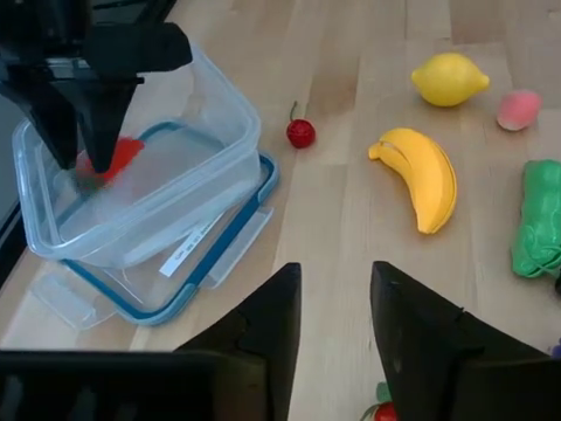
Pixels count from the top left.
**To guard the green pea pod seen at (544, 216) against a sideways collision with the lemon seen at (449, 80), on which side of the green pea pod seen at (544, 216) should a bumper go, right or left?**
Left

**Sweeping your eyes across this photo in one direction, from which side, right or left, should you start so that the green pea pod seen at (544, 216) is seen before the lemon seen at (449, 80)?**
Right

**Making a two-panel strip of the banana seen at (423, 176) and the cherry seen at (299, 132) arranged as they are in the photo, which panel goes on the left, the cherry seen at (299, 132) or the banana seen at (423, 176)?**
The cherry

**If the photo were cut along a vertical line running between the cherry seen at (299, 132) and the banana seen at (423, 176), which piece would hold the cherry seen at (299, 132), the left or right one?**
Left

